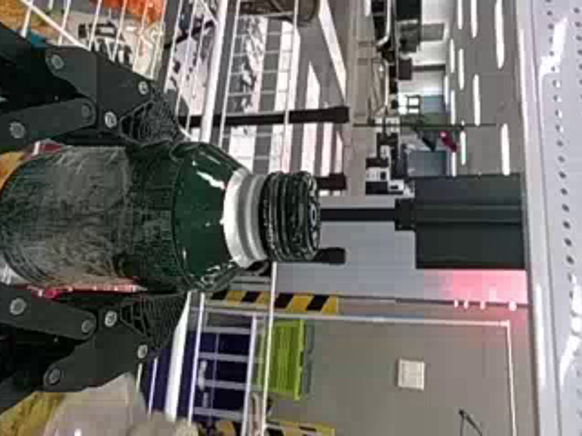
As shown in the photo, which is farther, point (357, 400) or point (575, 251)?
point (357, 400)

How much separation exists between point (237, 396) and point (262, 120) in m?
1.233

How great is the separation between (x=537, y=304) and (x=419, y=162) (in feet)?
29.878

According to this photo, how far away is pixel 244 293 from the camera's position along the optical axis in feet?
7.139

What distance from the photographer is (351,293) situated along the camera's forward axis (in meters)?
2.020

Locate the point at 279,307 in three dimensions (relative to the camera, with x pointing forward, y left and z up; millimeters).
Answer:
(2074, 57, -470)

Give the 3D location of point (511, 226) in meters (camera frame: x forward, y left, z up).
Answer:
(1.218, -0.713, -0.027)

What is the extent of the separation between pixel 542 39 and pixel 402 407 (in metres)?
1.809

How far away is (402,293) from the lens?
1949mm

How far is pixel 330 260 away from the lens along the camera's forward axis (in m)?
1.597

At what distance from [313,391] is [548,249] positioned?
182.2 cm

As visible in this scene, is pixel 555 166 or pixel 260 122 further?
pixel 260 122

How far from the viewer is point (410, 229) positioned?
1.285 meters

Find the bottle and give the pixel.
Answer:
(193, 218)

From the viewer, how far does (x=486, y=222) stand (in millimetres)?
1226

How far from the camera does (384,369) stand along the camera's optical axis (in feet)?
6.160

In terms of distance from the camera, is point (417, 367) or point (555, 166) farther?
point (417, 367)

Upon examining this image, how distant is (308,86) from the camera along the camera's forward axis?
430.3 centimetres
